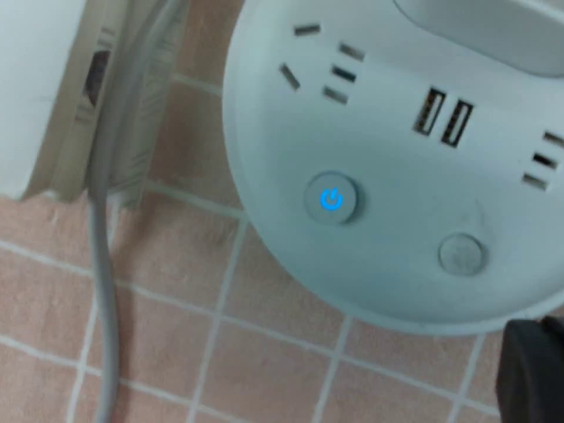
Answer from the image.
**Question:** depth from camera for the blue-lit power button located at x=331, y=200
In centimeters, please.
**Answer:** Roughly 16.3 cm.

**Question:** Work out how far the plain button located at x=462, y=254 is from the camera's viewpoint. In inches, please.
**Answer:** That's 6.4 in.

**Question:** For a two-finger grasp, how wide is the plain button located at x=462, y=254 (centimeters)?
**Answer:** Somewhere near 1.5 cm.

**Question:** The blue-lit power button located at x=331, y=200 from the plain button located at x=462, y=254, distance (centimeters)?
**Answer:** Around 4.4 cm.

